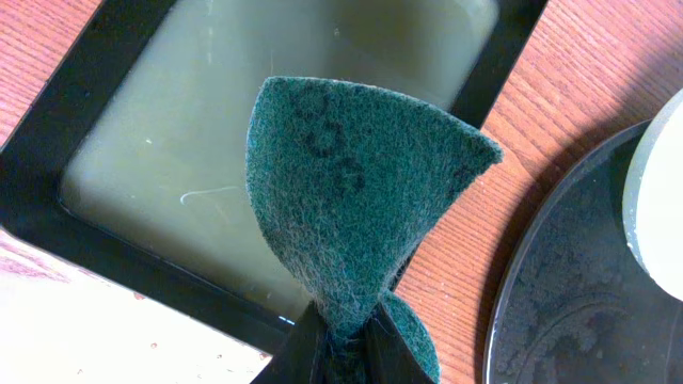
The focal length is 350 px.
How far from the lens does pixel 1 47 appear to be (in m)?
0.17

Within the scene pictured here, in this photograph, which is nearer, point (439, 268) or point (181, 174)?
point (181, 174)

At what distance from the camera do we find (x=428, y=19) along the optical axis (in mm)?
225

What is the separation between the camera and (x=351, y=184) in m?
0.07

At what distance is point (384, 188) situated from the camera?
0.239 feet

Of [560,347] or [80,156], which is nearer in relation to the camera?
[80,156]

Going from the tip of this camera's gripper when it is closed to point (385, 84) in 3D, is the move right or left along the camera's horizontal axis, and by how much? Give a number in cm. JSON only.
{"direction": "right", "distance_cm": 2.7}

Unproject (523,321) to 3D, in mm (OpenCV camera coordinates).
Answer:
(127, 92, 244)

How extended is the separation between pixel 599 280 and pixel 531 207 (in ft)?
0.27

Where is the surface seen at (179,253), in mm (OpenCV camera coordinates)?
(-93, 34, 195)

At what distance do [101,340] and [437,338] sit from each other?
0.20m

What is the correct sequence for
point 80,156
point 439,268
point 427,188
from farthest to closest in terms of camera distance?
point 439,268 → point 80,156 → point 427,188

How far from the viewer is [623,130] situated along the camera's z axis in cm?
24.9

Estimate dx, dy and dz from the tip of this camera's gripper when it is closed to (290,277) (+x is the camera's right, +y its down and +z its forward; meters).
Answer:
(-0.032, 0.018, 0.115)

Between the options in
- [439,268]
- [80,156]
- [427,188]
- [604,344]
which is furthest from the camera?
[604,344]

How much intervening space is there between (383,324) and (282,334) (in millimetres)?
143

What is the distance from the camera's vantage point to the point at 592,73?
10.22 inches

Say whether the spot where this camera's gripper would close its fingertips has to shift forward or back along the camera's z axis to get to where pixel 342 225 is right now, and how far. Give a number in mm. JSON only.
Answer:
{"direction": "back", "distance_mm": 22}

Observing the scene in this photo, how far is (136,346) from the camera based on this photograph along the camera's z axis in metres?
0.19

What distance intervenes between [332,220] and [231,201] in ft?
0.47

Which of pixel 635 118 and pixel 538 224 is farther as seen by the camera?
pixel 635 118

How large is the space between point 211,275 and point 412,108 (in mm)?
168

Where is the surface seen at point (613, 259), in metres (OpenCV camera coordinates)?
(0.206, 0.052, 0.263)

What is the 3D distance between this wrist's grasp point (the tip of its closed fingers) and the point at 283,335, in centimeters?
12.2

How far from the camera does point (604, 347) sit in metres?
0.27

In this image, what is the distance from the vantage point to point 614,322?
0.27 m
